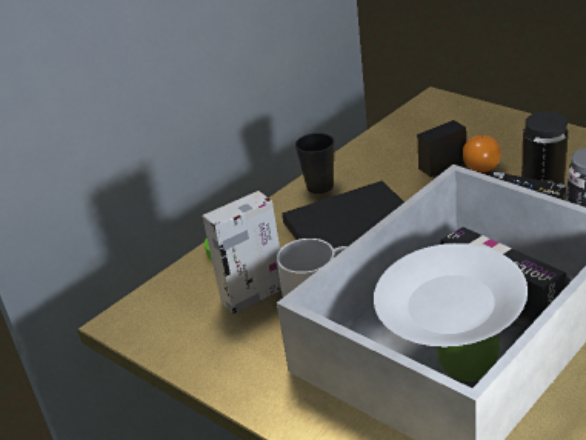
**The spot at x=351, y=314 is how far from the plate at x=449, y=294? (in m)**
approx 0.16 m

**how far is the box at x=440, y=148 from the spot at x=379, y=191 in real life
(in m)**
0.14 m or so.

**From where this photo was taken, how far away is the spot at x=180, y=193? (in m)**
Depth: 1.69 m.

